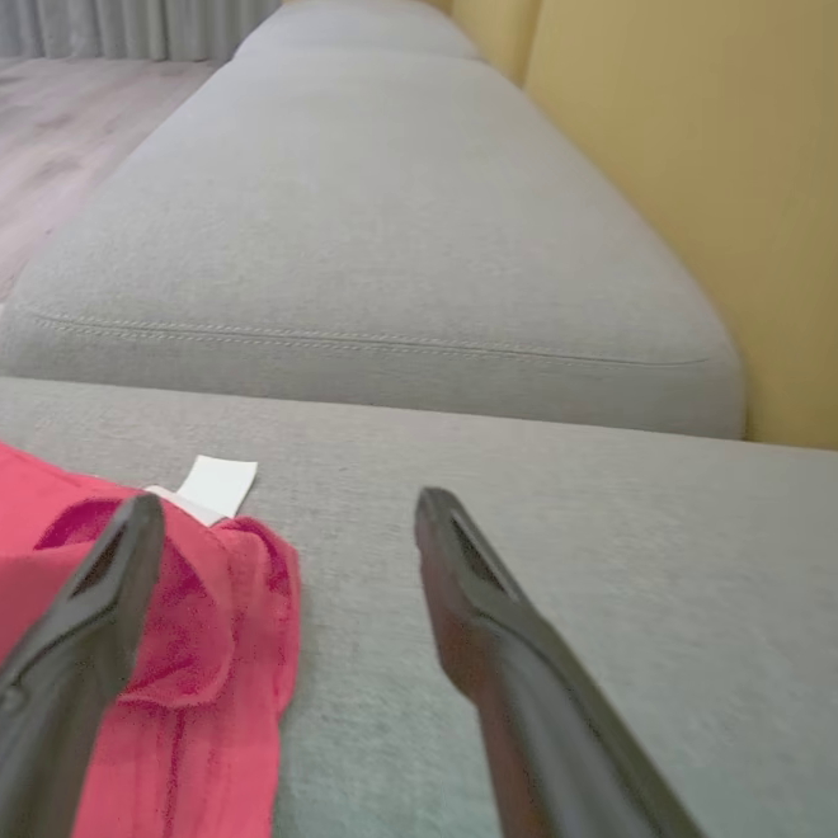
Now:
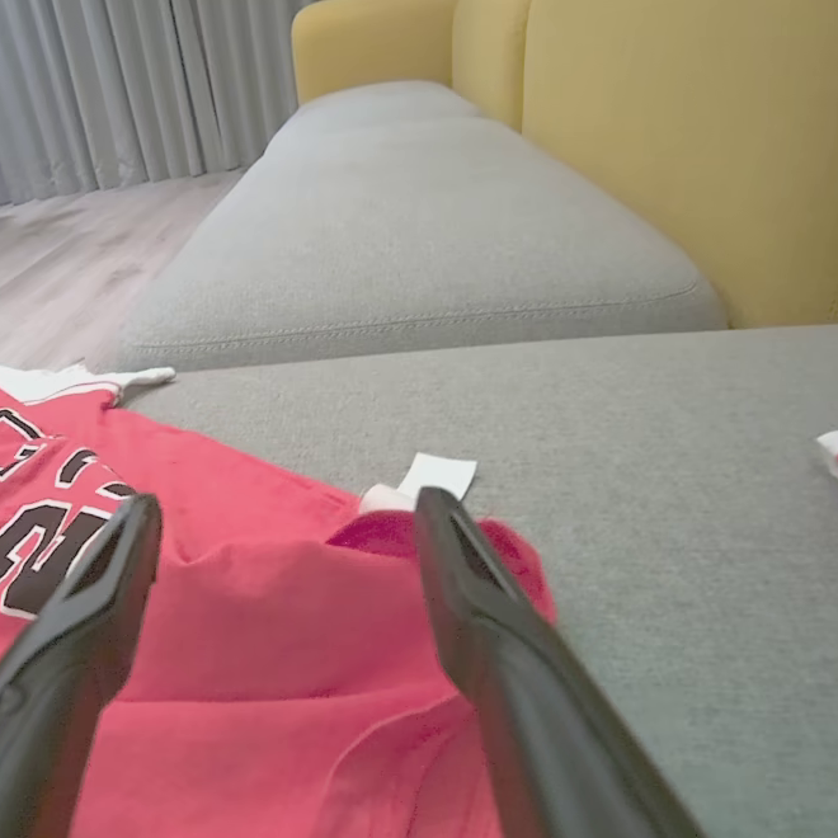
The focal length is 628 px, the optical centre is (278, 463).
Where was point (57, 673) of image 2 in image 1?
on the gripper
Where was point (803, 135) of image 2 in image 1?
out of view
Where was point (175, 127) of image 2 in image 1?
out of view
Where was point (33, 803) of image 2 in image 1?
on the gripper
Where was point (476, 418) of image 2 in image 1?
hidden
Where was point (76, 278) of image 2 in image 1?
[2, 163]
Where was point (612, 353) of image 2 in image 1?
[657, 489]
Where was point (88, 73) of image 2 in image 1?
out of view
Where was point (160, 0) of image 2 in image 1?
out of view
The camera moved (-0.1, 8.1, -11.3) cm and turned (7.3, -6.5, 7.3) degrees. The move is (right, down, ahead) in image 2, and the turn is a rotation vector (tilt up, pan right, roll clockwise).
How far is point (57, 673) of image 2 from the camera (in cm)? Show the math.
In image 1: it moves with the camera, so can't triangulate
Depth by eye ≈ 7.0 cm
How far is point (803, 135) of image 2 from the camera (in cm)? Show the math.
In image 1: out of view, so can't triangulate
Depth by eye ≈ 44.0 cm
